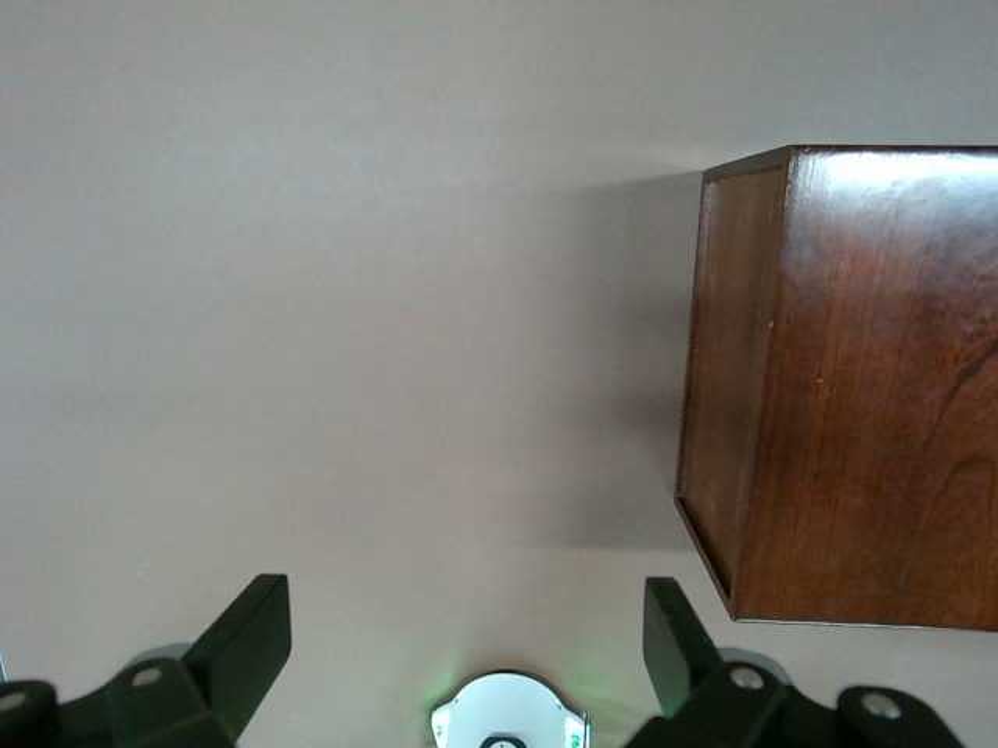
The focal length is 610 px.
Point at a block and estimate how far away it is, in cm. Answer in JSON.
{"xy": [836, 476], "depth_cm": 42.6}
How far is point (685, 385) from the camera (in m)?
0.624
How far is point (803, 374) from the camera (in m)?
0.409
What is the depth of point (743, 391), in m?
0.452
